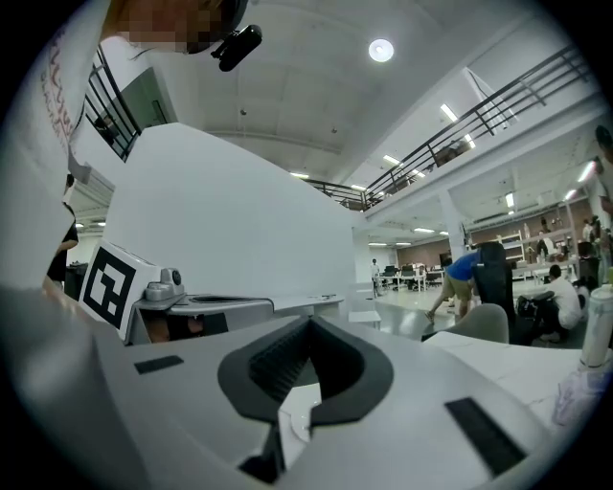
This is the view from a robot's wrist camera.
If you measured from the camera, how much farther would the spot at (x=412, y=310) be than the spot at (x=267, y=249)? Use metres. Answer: 1.39 metres
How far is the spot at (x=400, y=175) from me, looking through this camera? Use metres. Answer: 3.61 metres
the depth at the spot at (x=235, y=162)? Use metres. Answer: 1.69 metres
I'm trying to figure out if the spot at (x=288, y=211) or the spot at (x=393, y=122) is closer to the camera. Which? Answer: the spot at (x=288, y=211)
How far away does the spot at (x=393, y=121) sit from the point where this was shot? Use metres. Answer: 3.08 metres
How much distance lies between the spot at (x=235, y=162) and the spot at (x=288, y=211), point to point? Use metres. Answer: 1.01 metres
